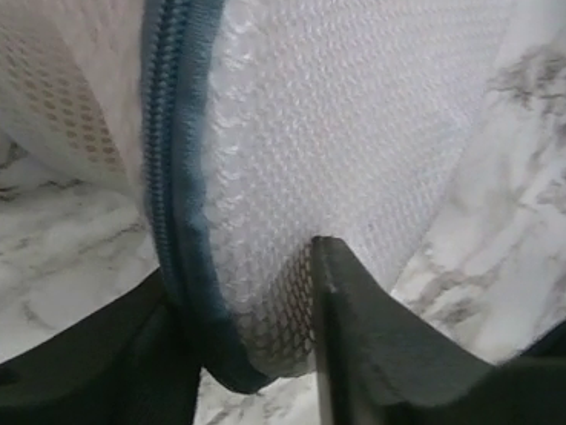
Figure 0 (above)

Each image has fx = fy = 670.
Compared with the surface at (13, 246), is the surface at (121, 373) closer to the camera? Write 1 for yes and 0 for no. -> 1
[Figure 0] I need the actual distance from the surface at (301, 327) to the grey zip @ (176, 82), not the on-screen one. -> Approximately 2.7 inches
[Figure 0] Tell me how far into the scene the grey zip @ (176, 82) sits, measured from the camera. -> Approximately 3.5 inches
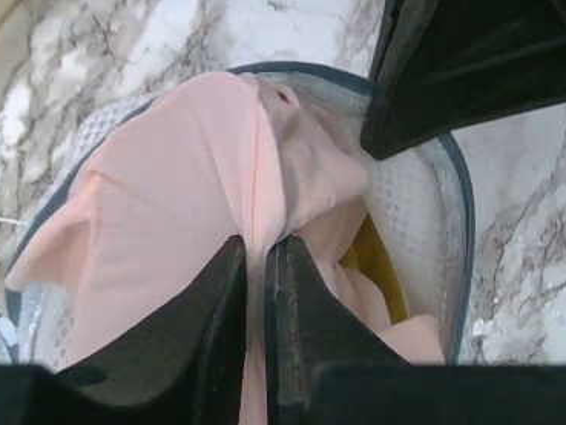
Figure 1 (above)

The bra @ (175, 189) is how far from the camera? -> Approximately 6.0 inches
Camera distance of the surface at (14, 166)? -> Approximately 13.4 inches
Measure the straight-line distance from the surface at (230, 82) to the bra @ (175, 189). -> Approximately 1.1 inches
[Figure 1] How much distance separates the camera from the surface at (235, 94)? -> Approximately 5.9 inches
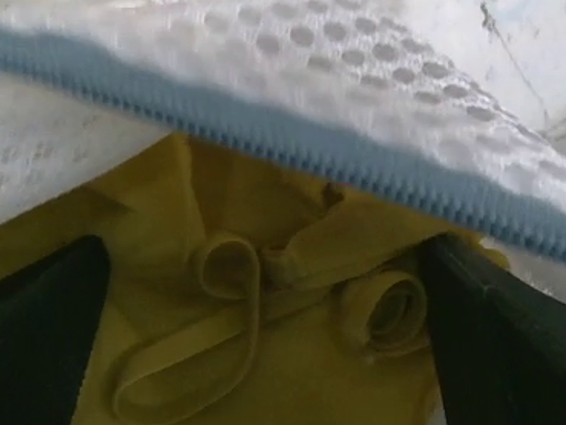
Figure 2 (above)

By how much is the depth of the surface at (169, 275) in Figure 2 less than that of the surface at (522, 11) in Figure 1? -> 1.3 inches
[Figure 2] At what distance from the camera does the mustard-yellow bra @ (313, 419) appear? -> Approximately 6.1 inches
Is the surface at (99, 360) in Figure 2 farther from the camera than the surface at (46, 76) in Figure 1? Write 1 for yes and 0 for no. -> 0
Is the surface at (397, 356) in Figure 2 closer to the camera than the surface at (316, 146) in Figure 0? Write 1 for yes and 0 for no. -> 0
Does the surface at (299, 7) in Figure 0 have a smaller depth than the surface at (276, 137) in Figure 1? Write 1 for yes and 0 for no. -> 1
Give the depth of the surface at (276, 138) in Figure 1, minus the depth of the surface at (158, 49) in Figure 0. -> 2.2 inches
